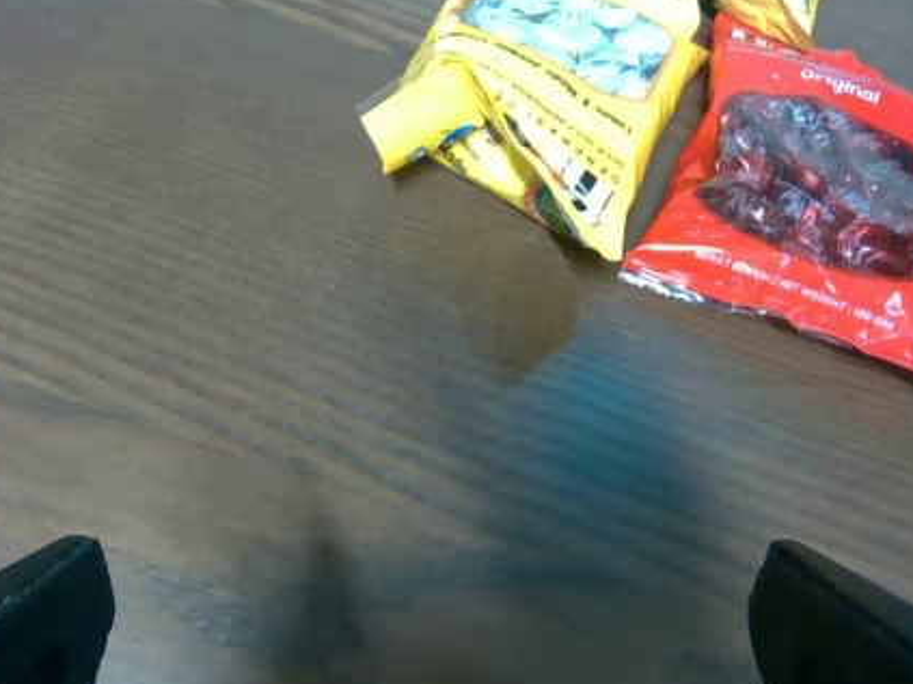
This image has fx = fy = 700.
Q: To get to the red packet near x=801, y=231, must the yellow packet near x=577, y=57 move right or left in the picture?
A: Right.
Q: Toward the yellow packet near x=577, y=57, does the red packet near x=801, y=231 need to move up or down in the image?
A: Up.
